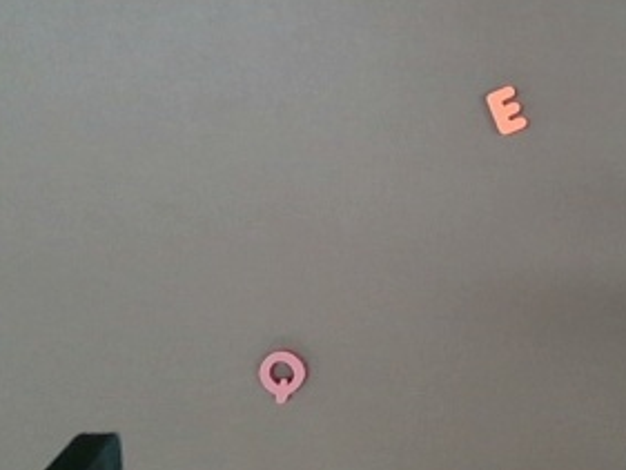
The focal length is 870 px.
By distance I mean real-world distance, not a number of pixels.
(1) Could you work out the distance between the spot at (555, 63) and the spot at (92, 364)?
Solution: Around 405 mm.
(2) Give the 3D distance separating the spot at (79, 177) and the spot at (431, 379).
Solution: Around 296 mm.
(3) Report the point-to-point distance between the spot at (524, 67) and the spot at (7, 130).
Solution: Around 377 mm.
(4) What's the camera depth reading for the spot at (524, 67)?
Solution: Around 595 mm.
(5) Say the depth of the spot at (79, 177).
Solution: Around 654 mm.
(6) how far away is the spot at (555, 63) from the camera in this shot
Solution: Around 591 mm.
